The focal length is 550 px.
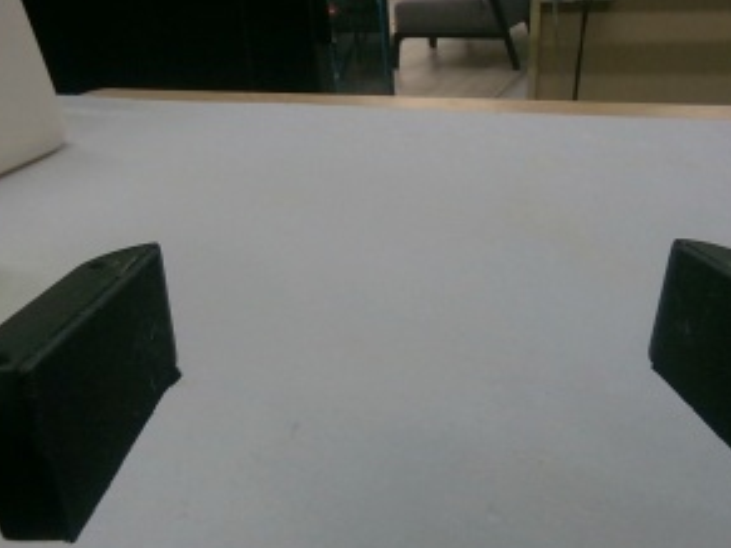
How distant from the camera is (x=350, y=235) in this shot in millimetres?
291

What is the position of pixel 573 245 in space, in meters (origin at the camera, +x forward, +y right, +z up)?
(0.253, 0.097, 0.013)

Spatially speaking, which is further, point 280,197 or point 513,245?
point 280,197

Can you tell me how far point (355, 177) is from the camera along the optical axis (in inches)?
13.96

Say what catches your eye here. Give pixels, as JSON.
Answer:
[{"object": "grey chair", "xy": [450, 8]}]

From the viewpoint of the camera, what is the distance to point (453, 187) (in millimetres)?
325

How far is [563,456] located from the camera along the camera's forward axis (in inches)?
6.32

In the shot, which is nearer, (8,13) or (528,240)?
(528,240)

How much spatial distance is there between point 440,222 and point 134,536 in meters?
0.200

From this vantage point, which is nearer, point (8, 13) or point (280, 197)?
point (280, 197)

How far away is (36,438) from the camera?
6.3 centimetres

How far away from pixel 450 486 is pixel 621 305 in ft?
0.343

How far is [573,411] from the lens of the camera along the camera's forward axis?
174 mm

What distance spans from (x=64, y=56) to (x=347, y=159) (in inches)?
46.12

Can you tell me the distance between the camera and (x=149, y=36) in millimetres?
1246

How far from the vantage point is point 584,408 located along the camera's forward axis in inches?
6.87

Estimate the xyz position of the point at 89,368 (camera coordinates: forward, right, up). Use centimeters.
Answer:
(7.2, -3.6, -1.2)

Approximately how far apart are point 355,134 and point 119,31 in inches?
42.19
